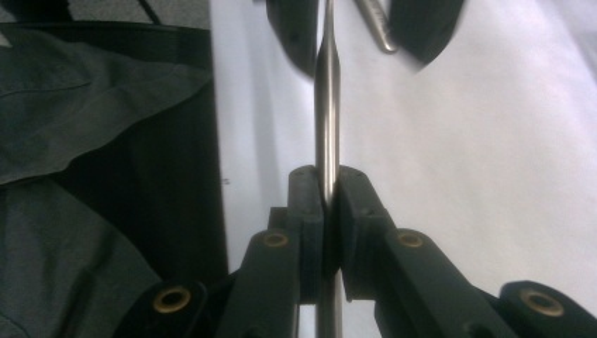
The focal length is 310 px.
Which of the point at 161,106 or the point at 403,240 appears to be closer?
the point at 403,240

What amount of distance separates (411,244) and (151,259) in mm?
155

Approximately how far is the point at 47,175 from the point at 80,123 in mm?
39

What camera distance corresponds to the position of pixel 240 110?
0.151 m

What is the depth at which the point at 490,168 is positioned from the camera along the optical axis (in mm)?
156

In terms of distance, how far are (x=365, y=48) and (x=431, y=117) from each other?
5.4 cm

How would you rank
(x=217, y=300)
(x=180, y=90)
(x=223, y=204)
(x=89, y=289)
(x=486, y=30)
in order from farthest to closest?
(x=180, y=90) → (x=486, y=30) → (x=89, y=289) → (x=223, y=204) → (x=217, y=300)

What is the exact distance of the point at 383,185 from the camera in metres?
0.146

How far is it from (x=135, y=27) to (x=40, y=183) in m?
0.202

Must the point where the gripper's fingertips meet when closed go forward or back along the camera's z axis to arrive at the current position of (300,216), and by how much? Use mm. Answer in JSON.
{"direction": "back", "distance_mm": 36}

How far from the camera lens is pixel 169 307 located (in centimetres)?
5.2

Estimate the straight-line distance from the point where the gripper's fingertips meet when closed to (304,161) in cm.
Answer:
3.5

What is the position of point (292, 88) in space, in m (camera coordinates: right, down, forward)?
(-0.003, -0.042, 0.159)

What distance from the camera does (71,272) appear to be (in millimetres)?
163

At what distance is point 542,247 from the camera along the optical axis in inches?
5.71

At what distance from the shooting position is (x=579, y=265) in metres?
0.144

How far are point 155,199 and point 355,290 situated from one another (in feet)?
0.481

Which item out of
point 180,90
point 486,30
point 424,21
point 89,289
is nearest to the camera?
point 424,21

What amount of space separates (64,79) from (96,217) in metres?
0.098

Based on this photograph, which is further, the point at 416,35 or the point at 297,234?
the point at 416,35

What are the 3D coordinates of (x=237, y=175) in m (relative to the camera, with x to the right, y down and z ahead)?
(-0.028, 0.003, 0.140)

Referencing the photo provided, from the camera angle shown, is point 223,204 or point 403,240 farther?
point 223,204

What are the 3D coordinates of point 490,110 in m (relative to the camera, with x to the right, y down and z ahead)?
(0.107, -0.032, 0.169)

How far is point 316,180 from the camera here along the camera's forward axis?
0.310 feet

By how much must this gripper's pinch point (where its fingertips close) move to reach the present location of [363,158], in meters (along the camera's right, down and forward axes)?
(0.023, -0.012, 0.037)

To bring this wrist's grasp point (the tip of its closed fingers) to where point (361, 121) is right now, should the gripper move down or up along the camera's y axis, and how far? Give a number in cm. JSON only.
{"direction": "up", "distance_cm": 3.1}

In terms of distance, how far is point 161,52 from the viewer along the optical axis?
28.9 cm
